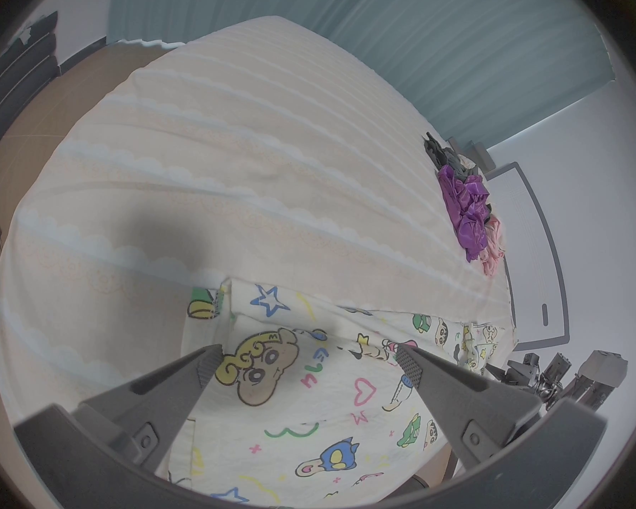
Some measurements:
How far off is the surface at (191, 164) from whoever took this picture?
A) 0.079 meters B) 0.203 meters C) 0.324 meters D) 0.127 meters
D) 0.127 meters

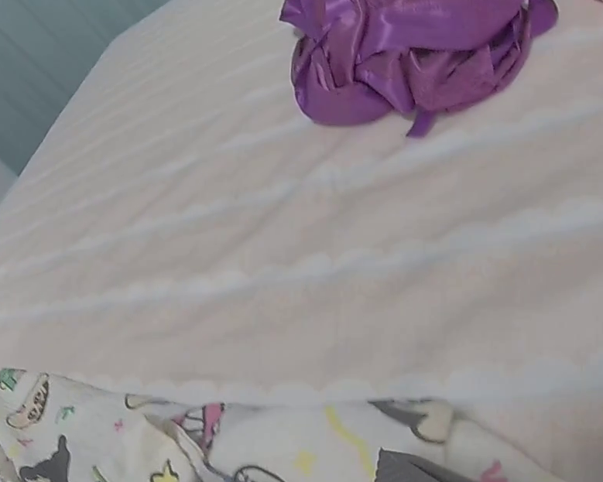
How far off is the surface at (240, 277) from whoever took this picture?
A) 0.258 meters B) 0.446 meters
A) 0.258 meters

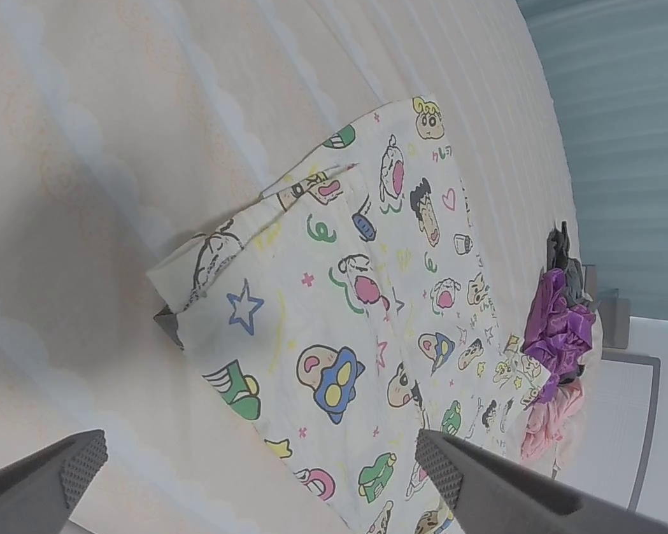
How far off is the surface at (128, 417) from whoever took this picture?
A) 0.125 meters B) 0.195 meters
A) 0.125 meters

